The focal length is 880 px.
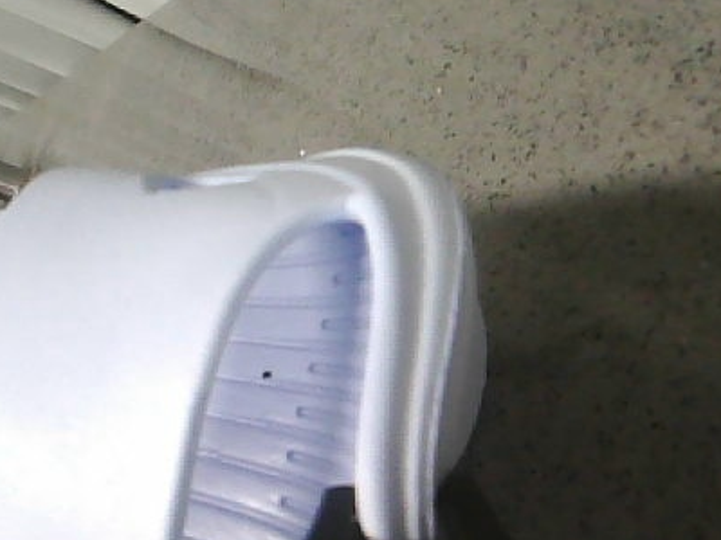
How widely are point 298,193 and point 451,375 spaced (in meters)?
0.04

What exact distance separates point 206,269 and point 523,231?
162mm

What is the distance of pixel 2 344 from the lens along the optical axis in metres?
0.15

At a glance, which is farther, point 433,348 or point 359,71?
point 359,71

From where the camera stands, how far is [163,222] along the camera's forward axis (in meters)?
0.14

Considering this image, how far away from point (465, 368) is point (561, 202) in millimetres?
162

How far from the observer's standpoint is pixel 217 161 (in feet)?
1.79

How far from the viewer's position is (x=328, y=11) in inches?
18.83

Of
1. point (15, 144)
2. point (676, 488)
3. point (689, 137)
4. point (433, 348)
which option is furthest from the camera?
point (15, 144)

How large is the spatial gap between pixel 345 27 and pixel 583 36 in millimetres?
189

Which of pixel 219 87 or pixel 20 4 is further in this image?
pixel 20 4

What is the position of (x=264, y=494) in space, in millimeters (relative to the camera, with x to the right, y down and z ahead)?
(-16, 38, 150)

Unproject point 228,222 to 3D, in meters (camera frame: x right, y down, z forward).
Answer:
(-0.020, -0.007, 0.138)

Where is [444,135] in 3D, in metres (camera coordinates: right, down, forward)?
(0.032, -0.051, 0.337)

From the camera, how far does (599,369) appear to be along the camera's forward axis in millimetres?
230

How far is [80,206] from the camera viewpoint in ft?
0.52

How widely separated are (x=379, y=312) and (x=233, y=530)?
6.1cm

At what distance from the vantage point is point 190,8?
2.396 ft

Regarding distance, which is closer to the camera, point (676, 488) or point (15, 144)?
point (676, 488)

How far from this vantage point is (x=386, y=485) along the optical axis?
0.10 metres

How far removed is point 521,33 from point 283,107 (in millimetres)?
195

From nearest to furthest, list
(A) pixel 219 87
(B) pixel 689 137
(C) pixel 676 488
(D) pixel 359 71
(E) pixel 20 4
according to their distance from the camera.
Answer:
(C) pixel 676 488, (B) pixel 689 137, (D) pixel 359 71, (A) pixel 219 87, (E) pixel 20 4

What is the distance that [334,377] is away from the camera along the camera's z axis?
0.15m
